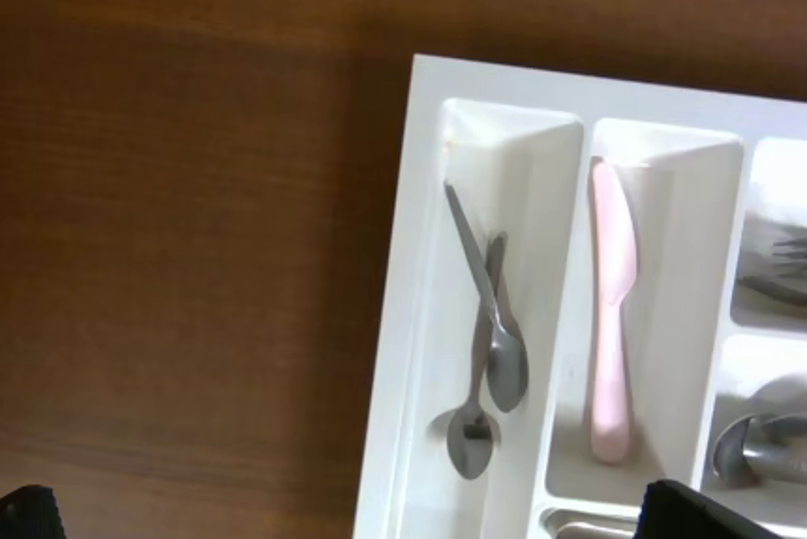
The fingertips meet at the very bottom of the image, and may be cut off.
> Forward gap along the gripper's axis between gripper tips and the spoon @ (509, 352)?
22.8 cm
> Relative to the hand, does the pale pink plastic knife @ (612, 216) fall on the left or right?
right
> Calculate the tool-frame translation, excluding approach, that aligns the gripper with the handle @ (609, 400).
right 15.0 cm / down 13.9 cm
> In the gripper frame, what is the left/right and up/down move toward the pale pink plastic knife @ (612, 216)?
right 15.0 cm / down 3.9 cm
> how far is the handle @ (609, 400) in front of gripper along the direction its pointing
22.5 cm
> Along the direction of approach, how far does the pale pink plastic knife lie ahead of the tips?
26.7 cm
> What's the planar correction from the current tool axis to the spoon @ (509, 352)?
right 8.8 cm / down 10.7 cm
